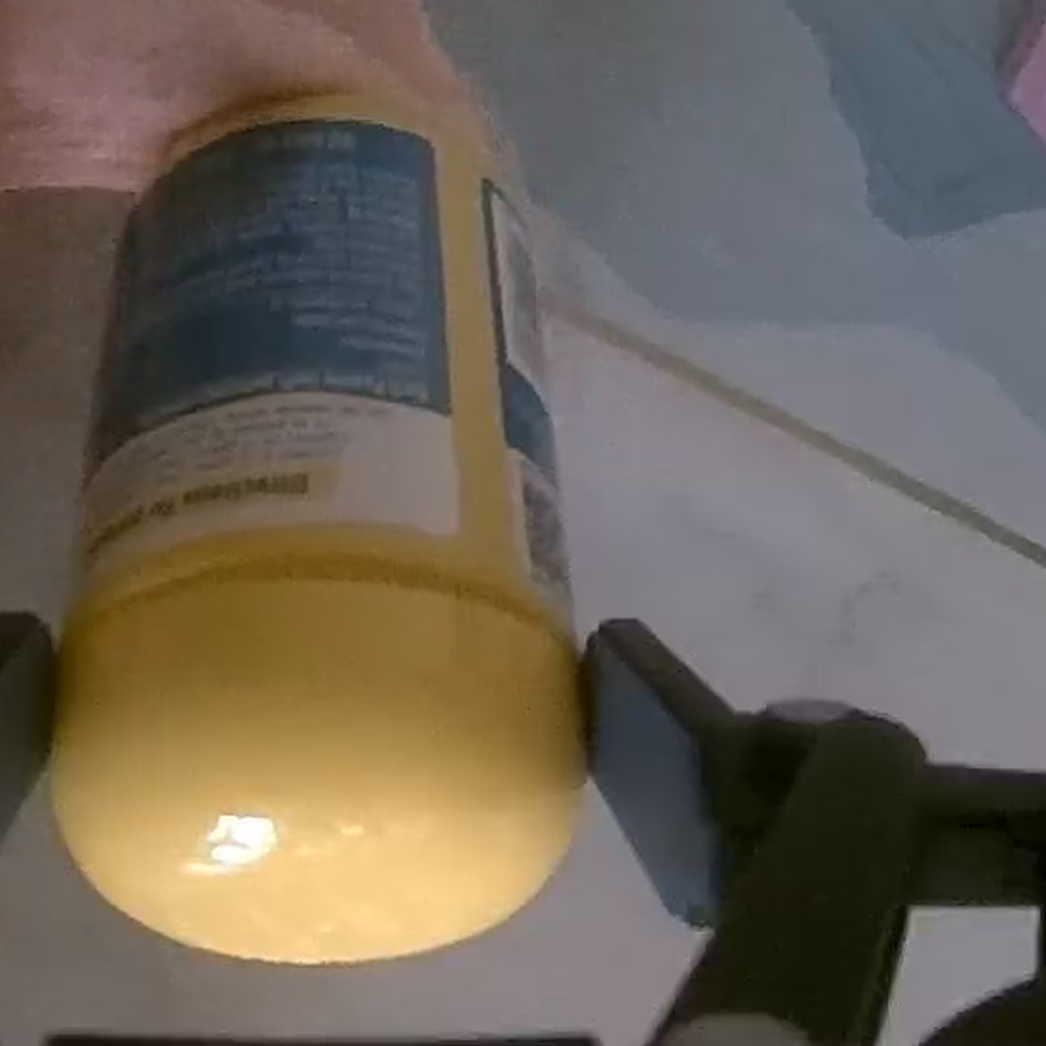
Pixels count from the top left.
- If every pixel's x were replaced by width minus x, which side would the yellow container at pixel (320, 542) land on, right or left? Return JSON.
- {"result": "right"}
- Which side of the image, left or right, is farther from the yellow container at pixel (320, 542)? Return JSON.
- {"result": "right"}
